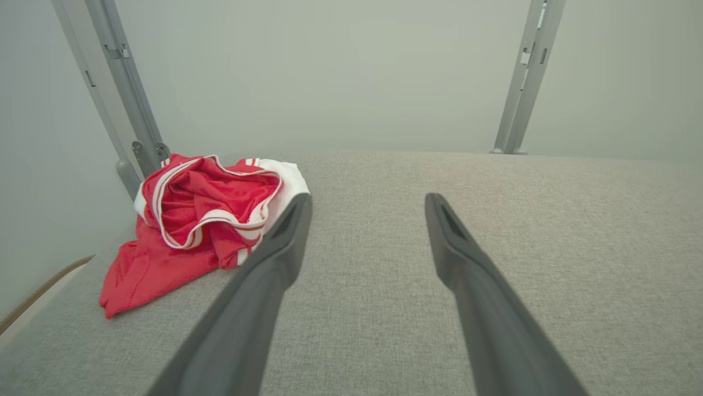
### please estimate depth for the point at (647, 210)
The camera is 31.6 cm from the point at (647, 210).

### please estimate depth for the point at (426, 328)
The camera is 21.4 cm from the point at (426, 328).

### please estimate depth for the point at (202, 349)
The camera is 5.8 cm from the point at (202, 349).

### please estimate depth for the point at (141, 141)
The camera is 80.2 cm from the point at (141, 141).

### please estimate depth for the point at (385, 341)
The camera is 20.8 cm from the point at (385, 341).

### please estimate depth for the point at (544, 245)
The camera is 27.3 cm from the point at (544, 245).

